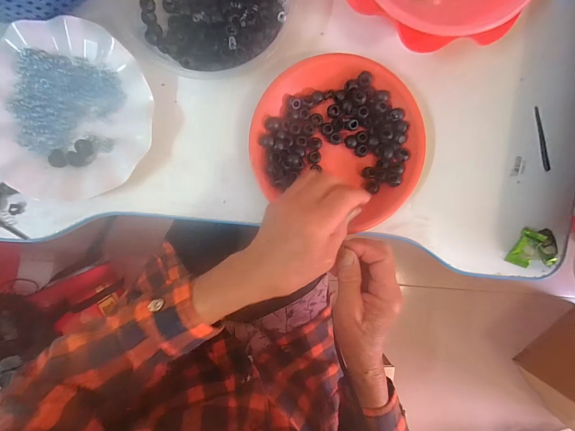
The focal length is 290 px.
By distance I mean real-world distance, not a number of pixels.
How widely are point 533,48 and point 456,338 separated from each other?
42.23 inches

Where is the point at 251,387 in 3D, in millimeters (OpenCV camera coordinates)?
(-37, 177, 297)

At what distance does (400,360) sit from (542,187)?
1.141 meters

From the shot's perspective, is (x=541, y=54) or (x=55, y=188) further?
(x=541, y=54)

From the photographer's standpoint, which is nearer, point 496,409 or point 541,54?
point 541,54

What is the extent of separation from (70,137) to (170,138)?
106mm

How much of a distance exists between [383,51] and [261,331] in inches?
15.20

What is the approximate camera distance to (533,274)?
0.373 m

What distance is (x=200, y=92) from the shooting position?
0.334 meters

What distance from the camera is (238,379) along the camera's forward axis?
12.66 inches

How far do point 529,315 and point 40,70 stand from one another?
4.565 feet

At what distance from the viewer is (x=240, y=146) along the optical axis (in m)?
0.342

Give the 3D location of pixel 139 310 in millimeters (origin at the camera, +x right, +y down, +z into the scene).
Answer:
(-134, 86, 261)

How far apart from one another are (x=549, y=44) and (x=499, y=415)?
4.389ft

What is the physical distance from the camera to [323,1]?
0.335 meters

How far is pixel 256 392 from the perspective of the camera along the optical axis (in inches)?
11.40

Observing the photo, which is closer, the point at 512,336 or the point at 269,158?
the point at 269,158

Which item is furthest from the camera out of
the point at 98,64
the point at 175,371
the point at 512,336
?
the point at 512,336

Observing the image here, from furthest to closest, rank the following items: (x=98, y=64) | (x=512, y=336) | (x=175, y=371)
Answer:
(x=512, y=336)
(x=175, y=371)
(x=98, y=64)

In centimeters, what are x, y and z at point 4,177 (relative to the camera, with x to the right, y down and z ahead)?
(-30.0, -4.0, 30.5)

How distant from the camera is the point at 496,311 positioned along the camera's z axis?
1024mm

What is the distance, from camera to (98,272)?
34.77 inches

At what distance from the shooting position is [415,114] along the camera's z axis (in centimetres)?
32.8
